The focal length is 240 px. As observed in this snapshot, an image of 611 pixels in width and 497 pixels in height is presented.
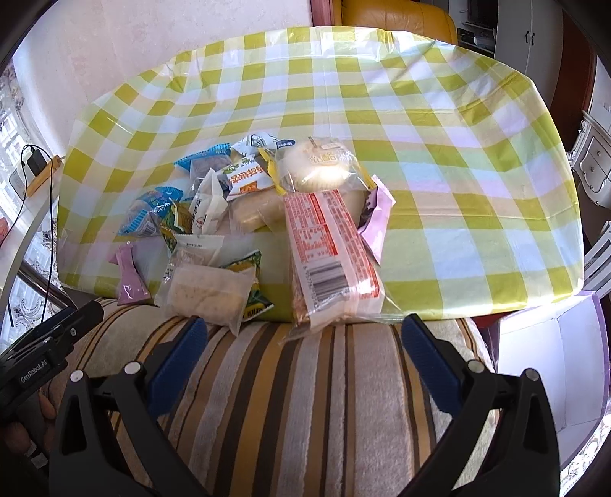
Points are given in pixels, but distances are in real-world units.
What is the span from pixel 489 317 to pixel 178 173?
0.448 meters

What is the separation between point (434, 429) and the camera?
0.083m

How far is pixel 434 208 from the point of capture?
0.227 m

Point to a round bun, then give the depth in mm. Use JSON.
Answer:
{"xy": [316, 168], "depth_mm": 205}

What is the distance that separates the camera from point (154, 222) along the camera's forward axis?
9.11 inches

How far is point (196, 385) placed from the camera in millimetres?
113

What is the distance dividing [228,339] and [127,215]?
0.200 metres

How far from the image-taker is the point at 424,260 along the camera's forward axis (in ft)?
0.640

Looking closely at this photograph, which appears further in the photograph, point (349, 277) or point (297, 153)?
point (297, 153)

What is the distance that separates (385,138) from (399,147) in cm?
3.0

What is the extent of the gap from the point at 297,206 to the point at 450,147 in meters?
0.289

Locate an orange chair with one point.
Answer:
(397, 15)

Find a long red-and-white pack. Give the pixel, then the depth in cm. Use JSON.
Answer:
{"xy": [332, 252], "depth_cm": 15.3}

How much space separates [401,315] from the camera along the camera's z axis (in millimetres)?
171

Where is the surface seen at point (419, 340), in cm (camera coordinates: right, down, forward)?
(4.9, 3.7, 8.6)

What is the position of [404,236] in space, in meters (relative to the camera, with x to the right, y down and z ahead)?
(0.096, -0.015, 0.211)

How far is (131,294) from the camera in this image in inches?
7.47

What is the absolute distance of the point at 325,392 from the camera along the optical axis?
110 mm

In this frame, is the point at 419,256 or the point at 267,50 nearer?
the point at 419,256

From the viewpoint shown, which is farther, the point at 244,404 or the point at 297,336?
the point at 297,336
